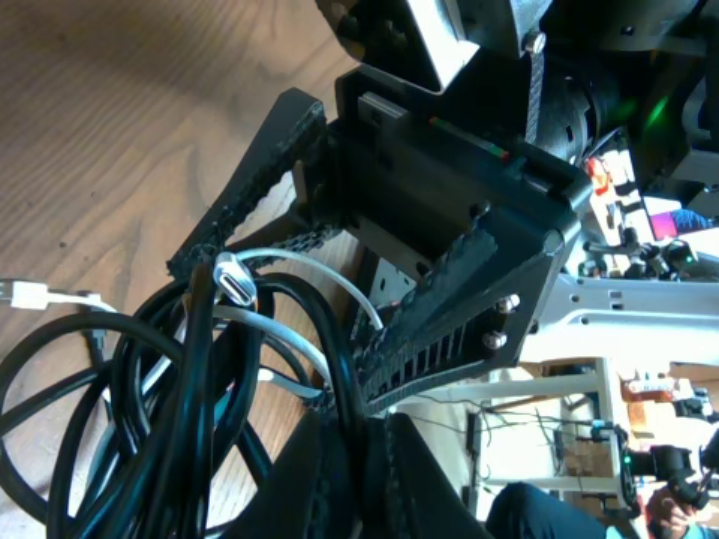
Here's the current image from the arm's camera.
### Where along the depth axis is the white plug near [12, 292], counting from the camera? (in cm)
24.5 cm

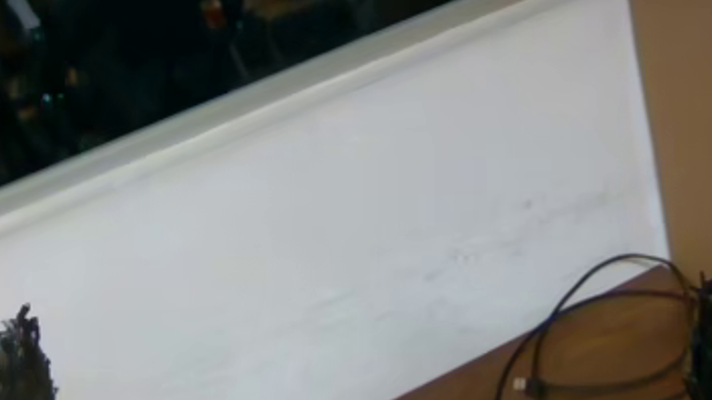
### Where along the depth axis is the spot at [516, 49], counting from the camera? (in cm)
63.7 cm

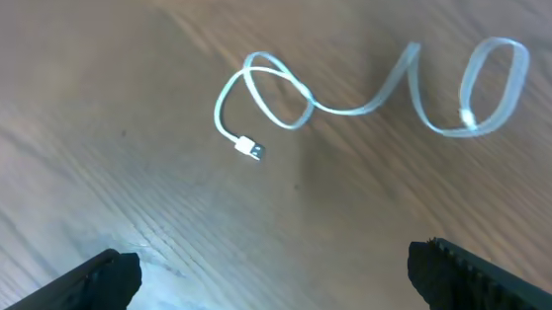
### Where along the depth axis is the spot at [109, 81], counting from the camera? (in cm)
31.8 cm

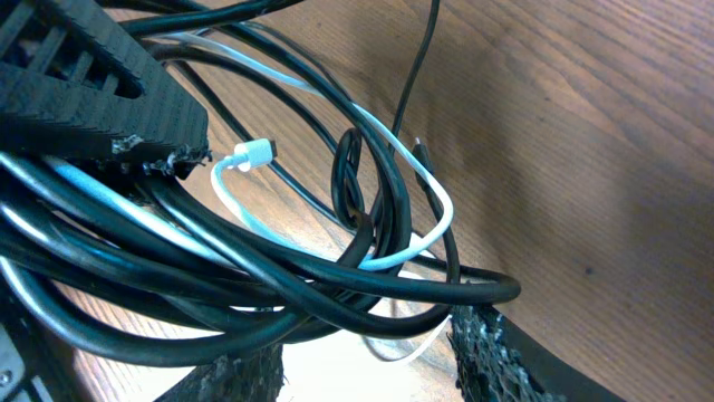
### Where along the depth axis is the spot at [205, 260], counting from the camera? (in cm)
7.3 cm

